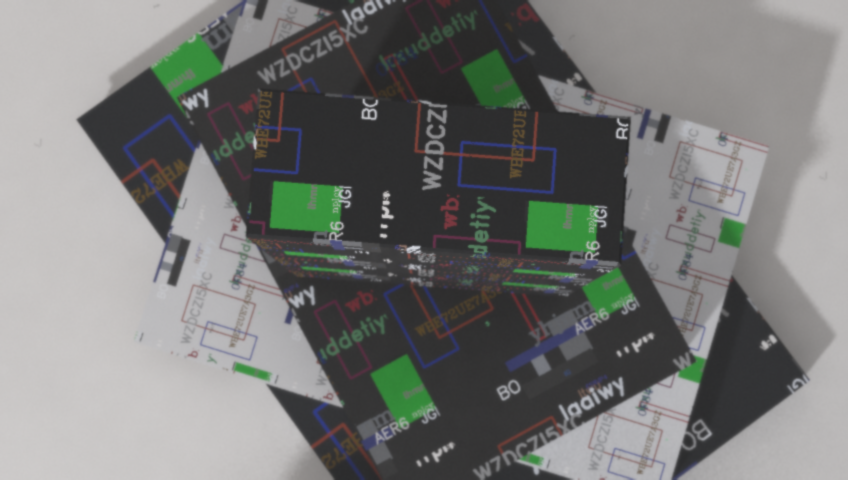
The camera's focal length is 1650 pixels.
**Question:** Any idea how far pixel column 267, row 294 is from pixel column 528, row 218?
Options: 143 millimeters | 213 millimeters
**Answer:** 213 millimeters

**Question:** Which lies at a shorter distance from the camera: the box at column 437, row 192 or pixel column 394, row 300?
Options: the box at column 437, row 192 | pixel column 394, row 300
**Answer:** the box at column 437, row 192

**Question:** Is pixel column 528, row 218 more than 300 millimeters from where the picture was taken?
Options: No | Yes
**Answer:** Yes

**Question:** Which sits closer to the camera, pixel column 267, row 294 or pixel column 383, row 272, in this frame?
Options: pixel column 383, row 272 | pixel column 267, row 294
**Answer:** pixel column 383, row 272

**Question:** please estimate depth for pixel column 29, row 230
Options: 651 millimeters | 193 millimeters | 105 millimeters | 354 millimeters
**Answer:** 651 millimeters

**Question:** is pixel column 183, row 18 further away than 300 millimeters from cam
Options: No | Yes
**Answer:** Yes

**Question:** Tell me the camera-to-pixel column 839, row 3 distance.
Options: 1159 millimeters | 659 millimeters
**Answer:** 659 millimeters

